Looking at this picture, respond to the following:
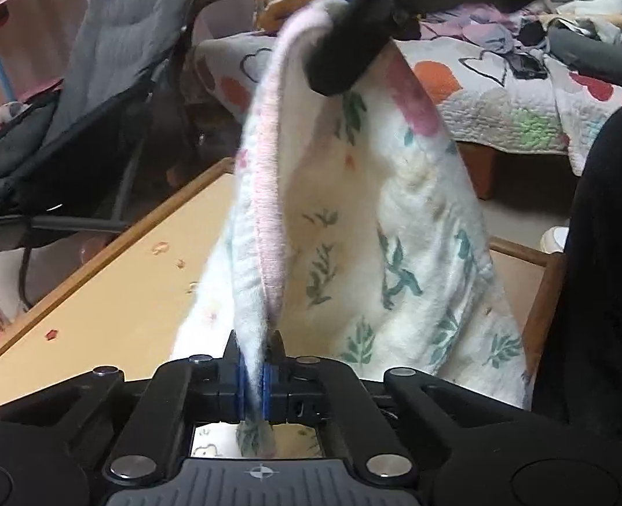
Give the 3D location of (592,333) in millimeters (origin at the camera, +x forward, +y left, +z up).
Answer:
(308, -237, -68)

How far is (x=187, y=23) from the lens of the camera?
1.17 m

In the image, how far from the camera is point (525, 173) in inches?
43.88

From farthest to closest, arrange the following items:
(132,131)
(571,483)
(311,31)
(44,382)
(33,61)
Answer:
1. (33,61)
2. (132,131)
3. (44,382)
4. (311,31)
5. (571,483)

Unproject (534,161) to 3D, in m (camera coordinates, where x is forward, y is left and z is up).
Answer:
(1.088, -0.625, 0.245)

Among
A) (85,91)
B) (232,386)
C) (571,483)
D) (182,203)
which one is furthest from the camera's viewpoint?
(85,91)

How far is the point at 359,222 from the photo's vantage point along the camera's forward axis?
17.2 cm

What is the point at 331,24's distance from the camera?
128 mm

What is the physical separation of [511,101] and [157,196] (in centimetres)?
110.8

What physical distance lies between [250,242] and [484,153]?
3.418ft

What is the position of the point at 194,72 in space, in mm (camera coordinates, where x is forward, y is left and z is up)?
(1211, 344, 543)

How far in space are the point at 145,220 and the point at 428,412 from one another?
0.42m

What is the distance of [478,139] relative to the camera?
85.1 centimetres

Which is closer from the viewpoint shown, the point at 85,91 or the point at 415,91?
the point at 415,91

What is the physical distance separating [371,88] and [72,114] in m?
1.11

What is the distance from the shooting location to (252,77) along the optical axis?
108.3cm

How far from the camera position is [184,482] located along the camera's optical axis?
0.185 ft

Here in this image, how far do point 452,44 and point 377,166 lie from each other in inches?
36.77

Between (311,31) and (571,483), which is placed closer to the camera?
(571,483)

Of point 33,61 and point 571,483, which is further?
point 33,61

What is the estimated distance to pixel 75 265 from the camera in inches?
46.70

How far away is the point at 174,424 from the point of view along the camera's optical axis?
72 mm

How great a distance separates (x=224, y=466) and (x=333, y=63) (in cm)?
12.0
